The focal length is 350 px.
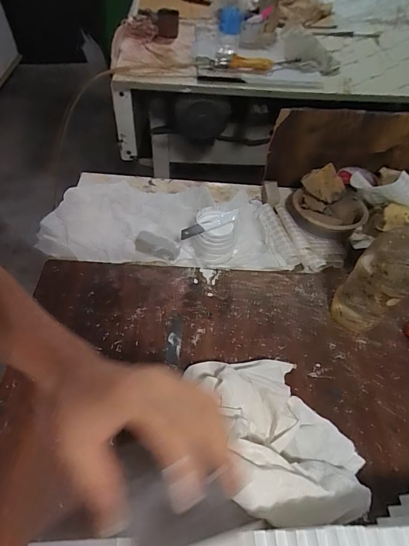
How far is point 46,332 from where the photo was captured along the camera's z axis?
311 millimetres

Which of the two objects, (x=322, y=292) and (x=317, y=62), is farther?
(x=317, y=62)

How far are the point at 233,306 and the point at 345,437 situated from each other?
0.710ft

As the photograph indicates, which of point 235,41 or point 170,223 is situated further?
point 235,41

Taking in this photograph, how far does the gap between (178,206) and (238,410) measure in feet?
1.379

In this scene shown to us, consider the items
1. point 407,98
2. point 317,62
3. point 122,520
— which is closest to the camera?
point 122,520

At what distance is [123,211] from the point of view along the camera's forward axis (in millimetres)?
655

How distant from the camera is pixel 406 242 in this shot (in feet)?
1.237

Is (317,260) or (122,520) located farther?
(317,260)

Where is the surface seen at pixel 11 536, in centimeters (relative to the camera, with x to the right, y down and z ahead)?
(-18.8, 25.7, 34.3)

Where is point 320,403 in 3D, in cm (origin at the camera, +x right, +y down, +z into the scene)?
(14.5, 16.2, 43.5)

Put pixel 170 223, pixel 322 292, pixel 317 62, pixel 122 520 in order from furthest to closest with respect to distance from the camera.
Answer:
pixel 317 62, pixel 170 223, pixel 322 292, pixel 122 520

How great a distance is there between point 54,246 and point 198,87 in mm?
843

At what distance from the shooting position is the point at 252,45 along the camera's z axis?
1679 millimetres

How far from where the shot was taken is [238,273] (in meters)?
0.561

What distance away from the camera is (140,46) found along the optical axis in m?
1.400

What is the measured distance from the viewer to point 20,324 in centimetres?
30.9

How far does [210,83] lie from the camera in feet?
3.765

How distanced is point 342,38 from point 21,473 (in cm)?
248.0

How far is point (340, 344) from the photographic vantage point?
19.31 inches

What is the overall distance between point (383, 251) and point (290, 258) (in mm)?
188

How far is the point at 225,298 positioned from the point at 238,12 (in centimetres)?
193.7

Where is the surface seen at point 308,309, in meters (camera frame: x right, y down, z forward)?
(0.156, 0.054, 0.525)
